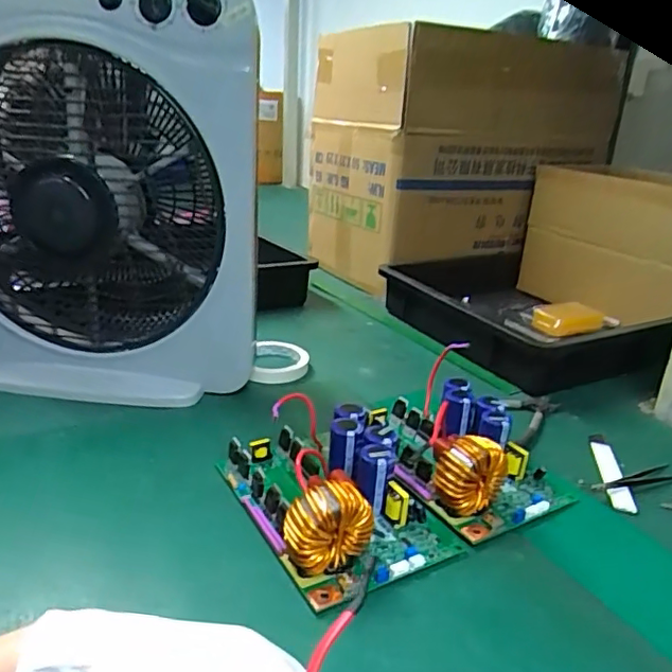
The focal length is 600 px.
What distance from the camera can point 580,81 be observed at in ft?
3.424

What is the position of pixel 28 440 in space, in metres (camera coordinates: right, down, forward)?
(-0.302, 0.102, 0.584)

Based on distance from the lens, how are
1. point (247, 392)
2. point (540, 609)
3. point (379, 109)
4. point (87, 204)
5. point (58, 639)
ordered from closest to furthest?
point (58, 639), point (540, 609), point (87, 204), point (247, 392), point (379, 109)

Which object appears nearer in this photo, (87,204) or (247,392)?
(87,204)

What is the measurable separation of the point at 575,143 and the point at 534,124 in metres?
0.110

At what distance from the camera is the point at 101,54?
54.8 cm

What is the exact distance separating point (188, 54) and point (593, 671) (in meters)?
0.580

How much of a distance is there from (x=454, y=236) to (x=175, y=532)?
0.748 m

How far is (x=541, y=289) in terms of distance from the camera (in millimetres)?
1147

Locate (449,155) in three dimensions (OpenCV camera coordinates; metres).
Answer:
(0.194, -0.307, 1.015)

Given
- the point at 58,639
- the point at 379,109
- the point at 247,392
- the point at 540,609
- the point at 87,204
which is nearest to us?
the point at 58,639

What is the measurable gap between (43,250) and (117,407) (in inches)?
7.24

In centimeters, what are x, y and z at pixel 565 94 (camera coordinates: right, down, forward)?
(40.6, -42.6, 105.4)

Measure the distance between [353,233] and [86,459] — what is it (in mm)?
669

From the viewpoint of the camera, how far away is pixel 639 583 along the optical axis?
46.6 centimetres

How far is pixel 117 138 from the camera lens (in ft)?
1.932

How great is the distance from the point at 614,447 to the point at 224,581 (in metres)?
0.447

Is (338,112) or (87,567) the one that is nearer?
(87,567)

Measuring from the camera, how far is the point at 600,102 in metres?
1.082

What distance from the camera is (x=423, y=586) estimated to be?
1.465ft

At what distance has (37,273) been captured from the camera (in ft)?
2.152

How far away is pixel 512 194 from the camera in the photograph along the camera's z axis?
107.9 centimetres

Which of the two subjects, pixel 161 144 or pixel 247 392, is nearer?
pixel 161 144
